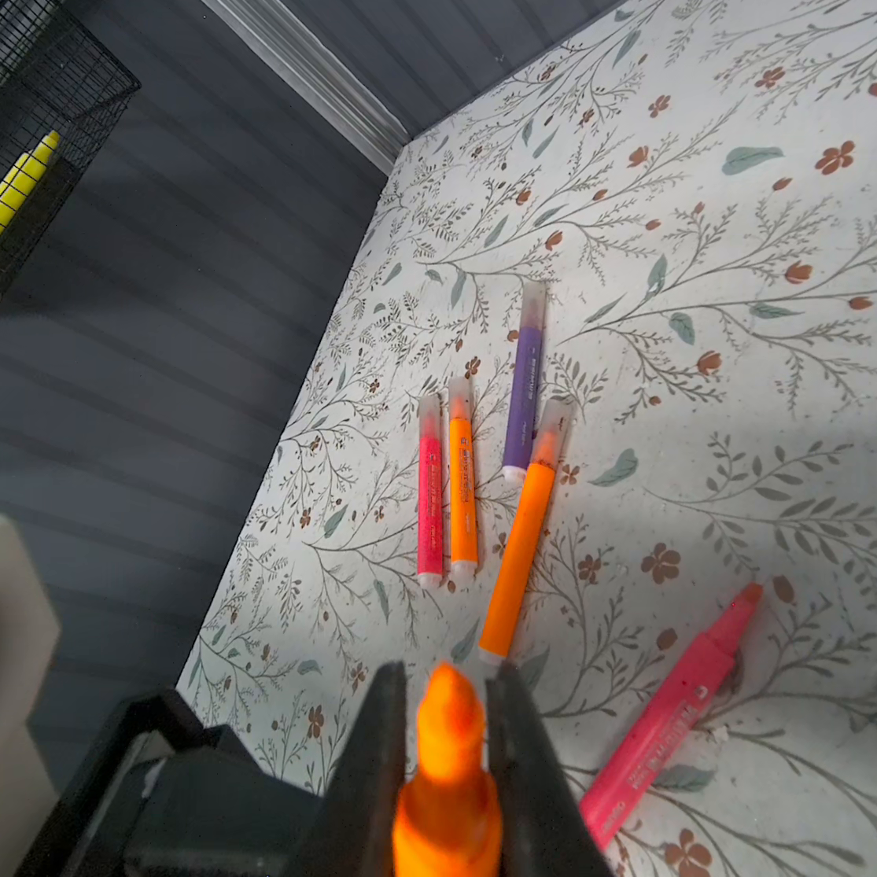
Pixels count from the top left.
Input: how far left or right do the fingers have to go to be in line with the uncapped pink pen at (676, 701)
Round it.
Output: Right 3 inches.
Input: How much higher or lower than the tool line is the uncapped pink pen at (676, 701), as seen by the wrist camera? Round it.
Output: Down 4 inches.
